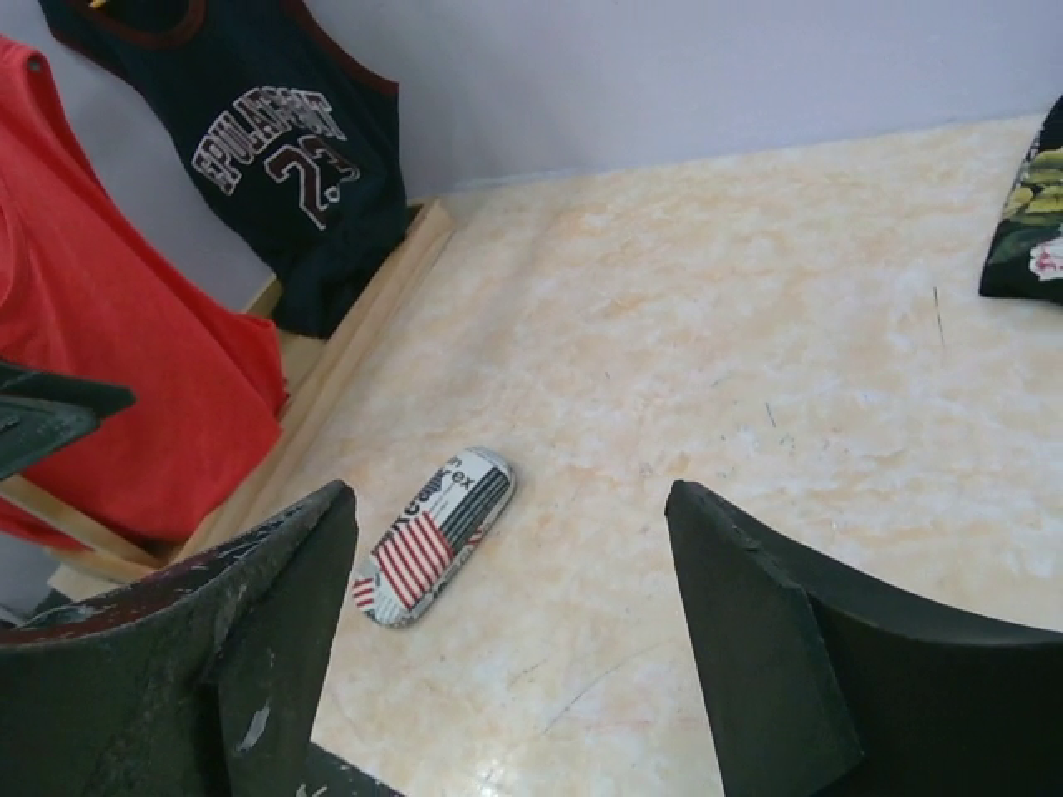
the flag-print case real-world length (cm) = 15.6
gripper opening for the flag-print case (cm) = 6.2
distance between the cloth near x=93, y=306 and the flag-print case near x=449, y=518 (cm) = 33.3
